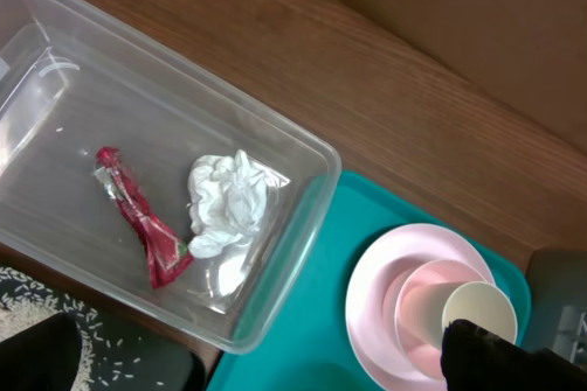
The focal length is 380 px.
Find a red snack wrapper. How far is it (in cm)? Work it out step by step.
Position in the image: (170, 257)
Edges: (108, 147), (175, 278)
Size in pixels = √((175 - 108)² + (278 - 147)²) = 147 px
Physical size ≈ 13.3 cm
Distance = focal length · physical size / size in pixels = 380 · 13.3 / 147 = 34.4 cm
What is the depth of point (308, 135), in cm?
31.9
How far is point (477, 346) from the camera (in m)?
0.081
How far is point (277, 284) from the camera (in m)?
0.302
